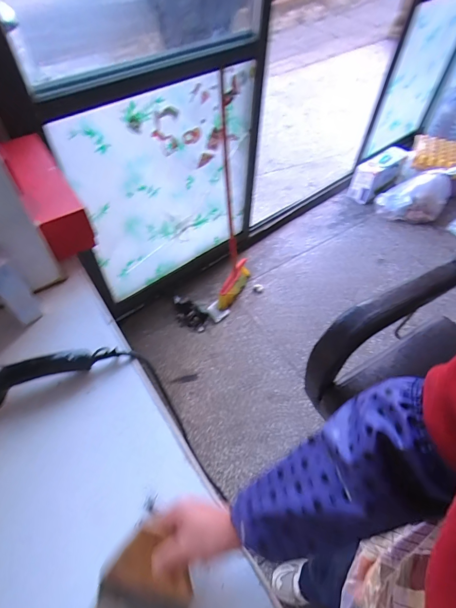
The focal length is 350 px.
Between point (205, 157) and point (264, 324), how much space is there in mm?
726

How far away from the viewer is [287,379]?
1.369 metres

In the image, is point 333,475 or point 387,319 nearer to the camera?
point 333,475

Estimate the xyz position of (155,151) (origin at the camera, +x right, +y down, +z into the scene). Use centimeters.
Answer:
(-24.3, -51.1, 115.9)

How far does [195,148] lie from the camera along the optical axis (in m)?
1.267

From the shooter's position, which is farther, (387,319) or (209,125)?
(209,125)

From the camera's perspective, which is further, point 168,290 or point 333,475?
point 168,290

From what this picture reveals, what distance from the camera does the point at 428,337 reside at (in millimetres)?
952

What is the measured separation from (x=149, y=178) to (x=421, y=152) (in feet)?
5.618

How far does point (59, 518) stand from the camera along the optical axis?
0.487m

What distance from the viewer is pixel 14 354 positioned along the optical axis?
24.46 inches

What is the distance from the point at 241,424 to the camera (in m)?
1.267

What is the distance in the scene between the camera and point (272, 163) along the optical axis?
2.242 metres

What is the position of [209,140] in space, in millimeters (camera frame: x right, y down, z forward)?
(-68, -606, 1286)

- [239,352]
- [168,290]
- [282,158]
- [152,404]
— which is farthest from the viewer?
[282,158]

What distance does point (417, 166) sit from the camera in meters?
2.040

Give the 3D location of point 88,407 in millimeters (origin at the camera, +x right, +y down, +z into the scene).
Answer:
(-227, 168, 562)

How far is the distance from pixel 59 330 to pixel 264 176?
1.834 meters

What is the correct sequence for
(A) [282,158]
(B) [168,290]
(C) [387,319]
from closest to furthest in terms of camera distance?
(C) [387,319], (B) [168,290], (A) [282,158]

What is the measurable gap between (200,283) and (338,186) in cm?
111.2

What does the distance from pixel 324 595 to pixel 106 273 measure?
3.880 feet

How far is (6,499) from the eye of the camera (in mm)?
489

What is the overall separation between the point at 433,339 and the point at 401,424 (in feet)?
2.498
